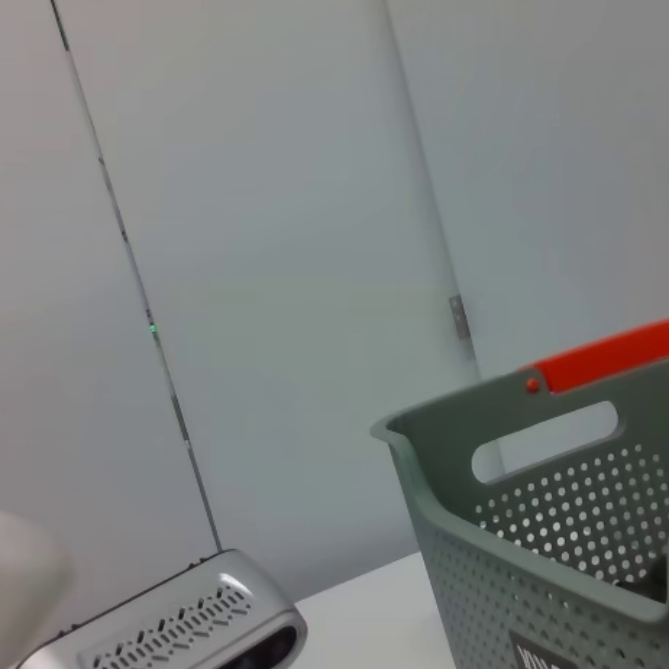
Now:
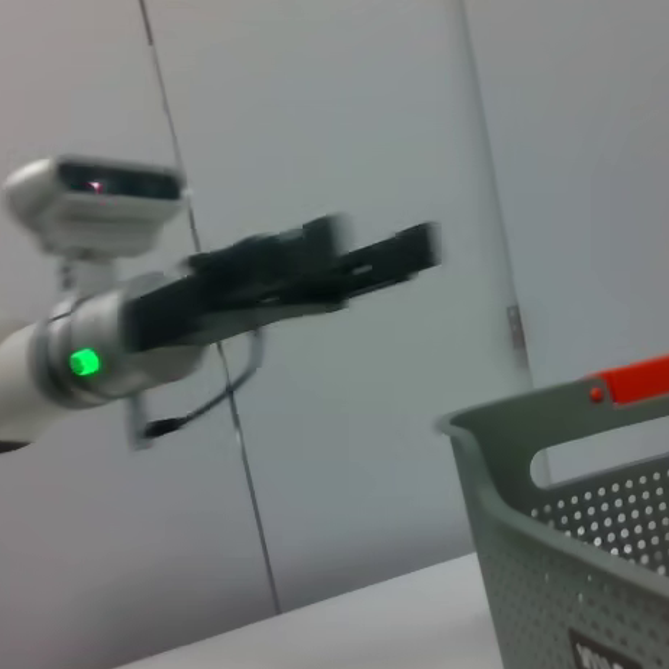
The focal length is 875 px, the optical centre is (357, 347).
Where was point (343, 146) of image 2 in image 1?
[273, 146]
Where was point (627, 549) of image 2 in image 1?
[573, 537]
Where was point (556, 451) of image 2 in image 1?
[508, 437]
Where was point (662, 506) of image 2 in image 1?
[605, 490]
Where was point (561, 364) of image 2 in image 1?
[505, 351]
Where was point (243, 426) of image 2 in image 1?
[191, 434]
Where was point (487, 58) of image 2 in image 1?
[411, 49]
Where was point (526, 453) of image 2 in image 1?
[467, 450]
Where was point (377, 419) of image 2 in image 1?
[327, 418]
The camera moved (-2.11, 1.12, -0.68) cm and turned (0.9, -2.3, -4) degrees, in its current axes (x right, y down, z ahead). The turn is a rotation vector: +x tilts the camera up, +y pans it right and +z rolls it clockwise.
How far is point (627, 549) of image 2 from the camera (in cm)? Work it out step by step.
In image 1: (573, 537)
Lens distortion: small
Without the rotation = (573, 537) rotated by (-0.9, 2.3, 4) degrees = (597, 570)
Shift in x = 597 - 627 = -30 px
Pixels from centre = 597 - 357 = 240 px
Depth = (focal length * move right - pixels from centre * move ahead) / shift = (875 * (-2.11) - 240 * (-0.68)) / (-30) = (-1846.25 - (-163.2)) / (-30) = -1683.05 / (-30) = 56.1 cm
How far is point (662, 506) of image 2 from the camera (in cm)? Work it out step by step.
In image 1: (605, 490)
Lens distortion: small
Without the rotation = (605, 490) rotated by (-0.9, 2.3, 4) degrees = (633, 524)
Shift in x = 633 - 662 = -29 px
Pixels from centre = 633 - 357 = 276 px
Depth = (focal length * move right - pixels from centre * move ahead) / shift = (875 * (-2.11) - 276 * (-0.68)) / (-29) = (-1846.25 - (-187.68)) / (-29) = -1658.57 / (-29) = 57.2 cm
